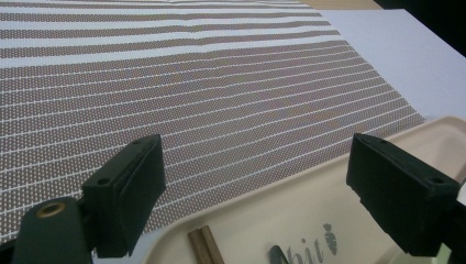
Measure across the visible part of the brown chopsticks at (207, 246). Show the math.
Real size ~ 1.4 cm
Edges: (193, 252), (215, 243)
Size in pixels = sqrt((215 - 193)**2 + (252 - 243)**2) = 24 px
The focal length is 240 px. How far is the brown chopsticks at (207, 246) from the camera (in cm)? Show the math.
Distance = focal length * real size / size in pixels = 240 * 1.4 / 24 = 14.0 cm
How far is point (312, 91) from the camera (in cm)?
25.9
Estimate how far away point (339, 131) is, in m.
0.234
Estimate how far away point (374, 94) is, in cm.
28.7
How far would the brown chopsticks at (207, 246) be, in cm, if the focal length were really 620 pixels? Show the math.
Distance = focal length * real size / size in pixels = 620 * 1.4 / 24 = 36.2 cm
